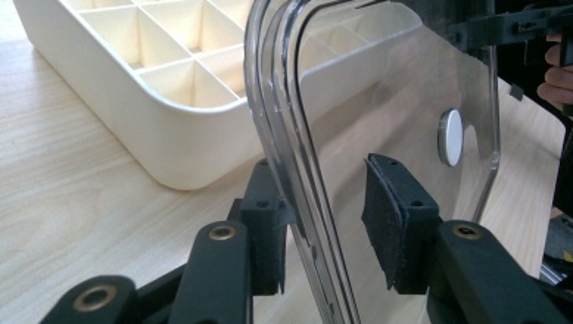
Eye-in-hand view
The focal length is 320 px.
Looking through the camera, the spot at [556, 167] is about 37.8cm away.
By my estimate, the spot at [202, 152] is 17.0cm from the camera.
The distance separating the spot at [30, 0] and the spot at [5, 245] is roughly 14.0cm.
